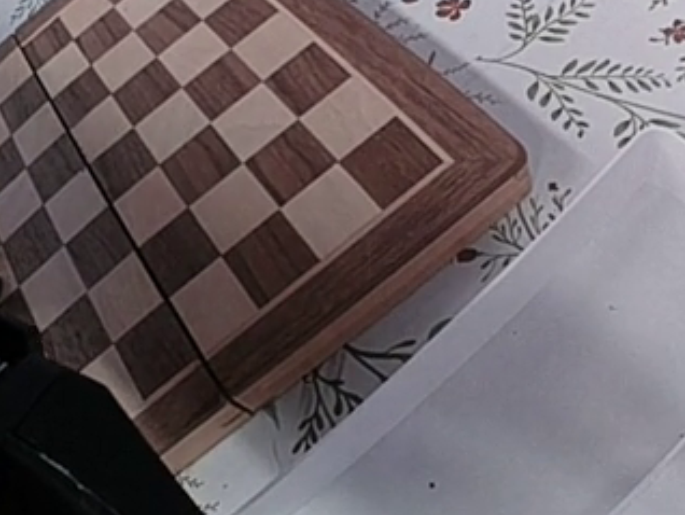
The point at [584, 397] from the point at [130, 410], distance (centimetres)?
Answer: 17
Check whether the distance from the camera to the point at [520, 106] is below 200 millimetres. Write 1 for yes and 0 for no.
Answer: 0
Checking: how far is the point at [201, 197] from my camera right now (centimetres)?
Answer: 30
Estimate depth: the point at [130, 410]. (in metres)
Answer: 0.27
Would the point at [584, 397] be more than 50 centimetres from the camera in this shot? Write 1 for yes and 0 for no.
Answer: 0
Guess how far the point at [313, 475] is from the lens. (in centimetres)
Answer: 26
